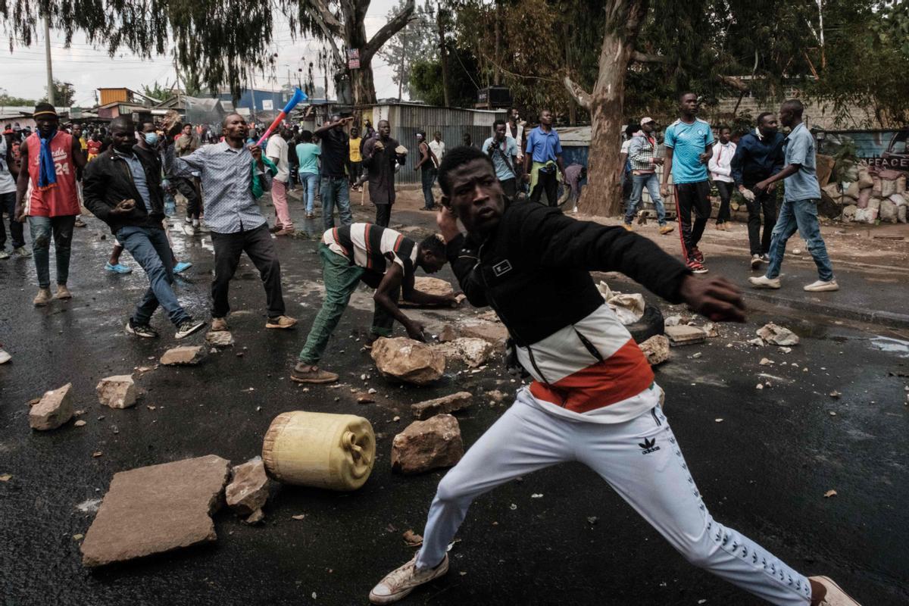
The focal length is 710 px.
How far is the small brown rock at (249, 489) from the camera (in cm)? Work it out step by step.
Opposite edges: (250, 459), (249, 515)
Actual span ≈ 26.7 cm
Span in the image = sqrt((250 - 249)^2 + (515 - 459)^2) = 56 px
Depth = focal length * actual span / span in the image = 710 * 26.7 / 56 = 338.5 cm
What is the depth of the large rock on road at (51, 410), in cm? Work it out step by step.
Opposite edges: (69, 383), (32, 429)
Actual span ≈ 37.5 cm
Span in the image = sqrt((69 - 32)^2 + (429 - 383)^2) = 59 px
Depth = focal length * actual span / span in the image = 710 * 37.5 / 59 = 451.3 cm
